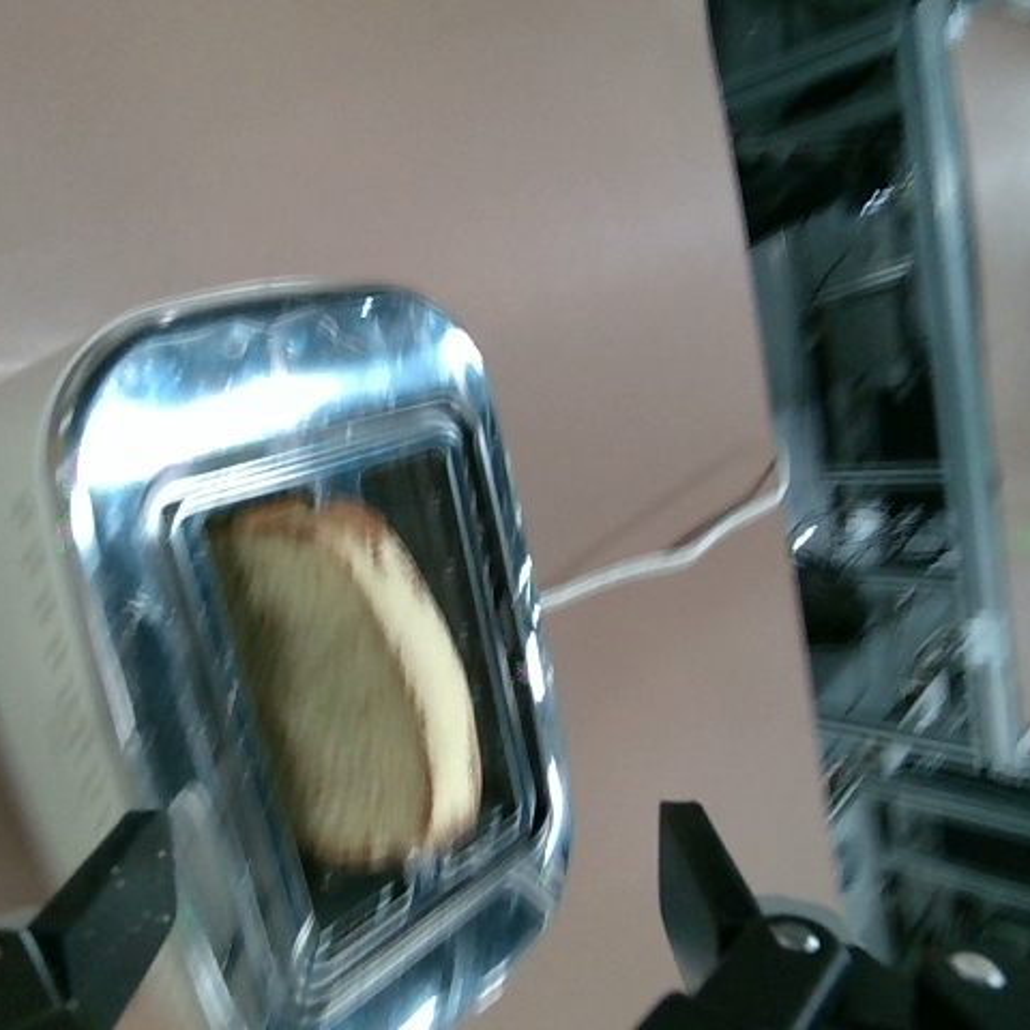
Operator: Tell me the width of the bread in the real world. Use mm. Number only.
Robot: 58
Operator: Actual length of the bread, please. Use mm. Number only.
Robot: 106
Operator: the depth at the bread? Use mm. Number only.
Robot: 229
